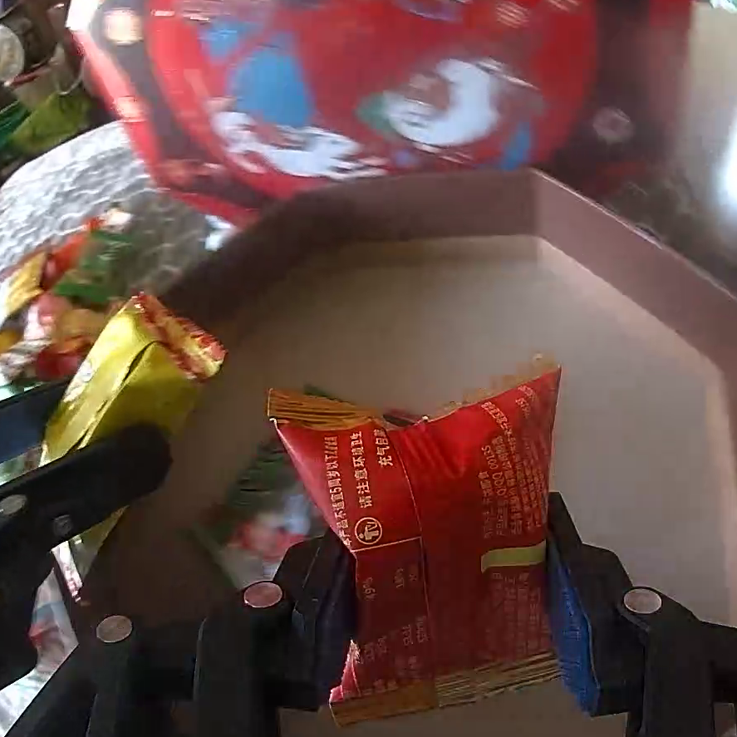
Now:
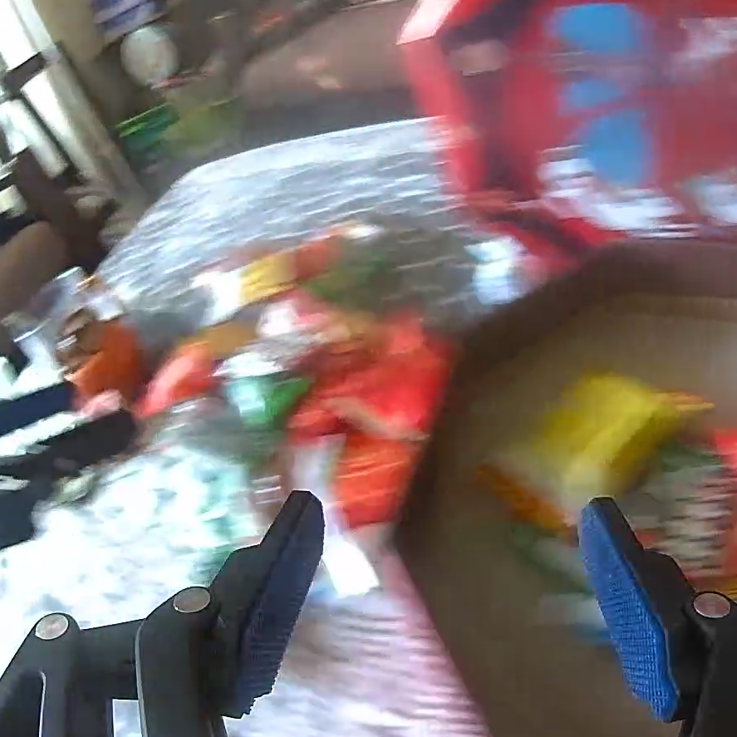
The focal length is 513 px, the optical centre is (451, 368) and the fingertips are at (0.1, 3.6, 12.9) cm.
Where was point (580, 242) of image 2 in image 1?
[270, 199]
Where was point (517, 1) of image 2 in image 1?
out of view
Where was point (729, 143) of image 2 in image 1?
[400, 52]
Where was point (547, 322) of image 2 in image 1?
[235, 294]
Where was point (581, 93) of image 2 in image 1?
[225, 35]
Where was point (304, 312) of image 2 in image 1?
[43, 315]
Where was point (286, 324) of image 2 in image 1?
[36, 328]
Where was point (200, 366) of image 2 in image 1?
out of view
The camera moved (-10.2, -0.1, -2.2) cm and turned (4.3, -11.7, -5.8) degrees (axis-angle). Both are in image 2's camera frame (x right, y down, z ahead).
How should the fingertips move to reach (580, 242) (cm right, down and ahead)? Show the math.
In image 1: (270, 199)
Lens distortion: too large to triangulate
Estimated depth ≈ 26.9 cm
Right of the camera ≈ 7.0 cm
Down from the camera ≈ -6.9 cm
Offset = (right, down, depth) − fingertips = (7.0, -6.9, 26.9) − (0.1, 3.6, 12.9) = (6.9, -10.5, 14.0) cm
Between the fingers? no
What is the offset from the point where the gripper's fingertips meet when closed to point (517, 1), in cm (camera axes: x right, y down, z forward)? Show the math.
In image 1: out of view, so can't triangulate
Estimated depth ≈ 17.5 cm
Right of the camera ≈ 2.8 cm
Down from the camera ≈ -15.5 cm
Offset = (right, down, depth) − fingertips = (2.8, -15.5, 17.5) − (0.1, 3.6, 12.9) = (2.7, -19.1, 4.6) cm
Between the fingers? no
